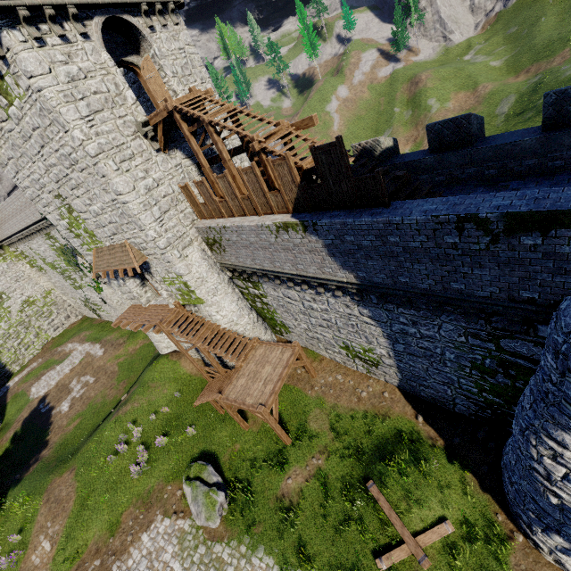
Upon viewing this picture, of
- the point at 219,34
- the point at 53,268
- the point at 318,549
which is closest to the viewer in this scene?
the point at 318,549

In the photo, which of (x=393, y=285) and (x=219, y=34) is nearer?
(x=393, y=285)

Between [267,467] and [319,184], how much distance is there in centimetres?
1373

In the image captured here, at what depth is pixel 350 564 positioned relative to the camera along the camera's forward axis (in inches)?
416

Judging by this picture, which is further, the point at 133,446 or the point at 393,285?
the point at 133,446

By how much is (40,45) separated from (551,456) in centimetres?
2123

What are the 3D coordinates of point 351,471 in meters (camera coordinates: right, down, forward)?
(3.00, 8.41, 12.91)

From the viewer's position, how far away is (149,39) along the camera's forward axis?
48.1 ft

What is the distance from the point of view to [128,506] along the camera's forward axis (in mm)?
16031

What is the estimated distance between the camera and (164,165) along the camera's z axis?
1519 cm

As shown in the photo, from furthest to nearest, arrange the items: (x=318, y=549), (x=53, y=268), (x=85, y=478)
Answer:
(x=53, y=268), (x=85, y=478), (x=318, y=549)

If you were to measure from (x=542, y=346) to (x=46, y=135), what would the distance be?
20.6 meters

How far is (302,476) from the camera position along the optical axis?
13.5m

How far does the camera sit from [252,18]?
246 ft

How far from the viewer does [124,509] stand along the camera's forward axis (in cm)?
1595

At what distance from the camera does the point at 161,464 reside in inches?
675

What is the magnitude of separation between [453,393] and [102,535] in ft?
63.2

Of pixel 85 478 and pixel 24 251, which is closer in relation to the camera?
pixel 85 478

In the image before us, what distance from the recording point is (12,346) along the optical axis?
3534 cm

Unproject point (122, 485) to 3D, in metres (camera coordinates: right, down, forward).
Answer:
(-9.66, 11.88, 16.94)

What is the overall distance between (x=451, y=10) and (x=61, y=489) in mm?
98451

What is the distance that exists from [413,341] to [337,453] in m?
6.82

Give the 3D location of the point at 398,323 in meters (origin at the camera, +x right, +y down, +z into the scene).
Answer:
(4.43, 1.49, 11.22)
